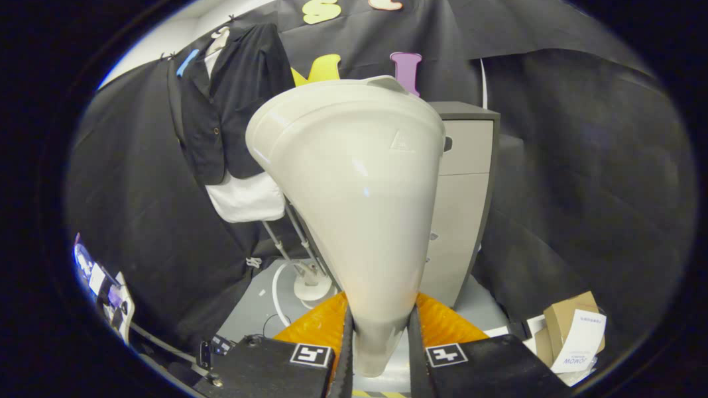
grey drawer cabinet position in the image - (461, 196)
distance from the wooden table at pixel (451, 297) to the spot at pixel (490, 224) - Not found.
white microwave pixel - White microwave not visible.
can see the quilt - No.
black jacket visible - Yes.
